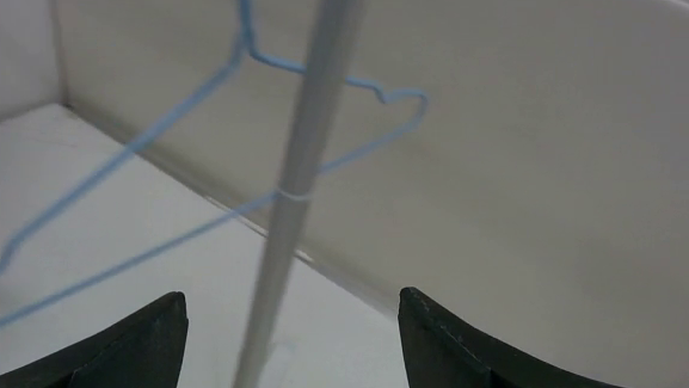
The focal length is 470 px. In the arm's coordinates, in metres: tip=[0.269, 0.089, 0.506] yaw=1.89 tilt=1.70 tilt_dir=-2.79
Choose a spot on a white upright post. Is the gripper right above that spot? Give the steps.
White upright post: pixel (282, 250)
Where the gripper would land: below the image
Gap right in the image ≈ 0.012 m
Gap up in the image ≈ 0.114 m
Image right, in the arm's axes = (cos(yaw), sin(yaw)) = (cos(1.89), sin(1.89)) = (-0.314, 0.949)
Image up, in the arm's axes = (-sin(yaw), cos(yaw)) = (-0.949, -0.314)
Move = gap right × image right + gap up × image up = 0.012 × (-0.314, 0.949) + 0.114 × (-0.949, -0.314) = (-0.112, -0.024) m
New position = tip + move = (0.269, 0.089) + (-0.112, -0.024) = (0.157, 0.065) m
Length of the move = √((-0.112)² + (-0.024)²) = 0.115 m
Lined up (within 0.02 m)? 0.115 ≥ 0.02, so no
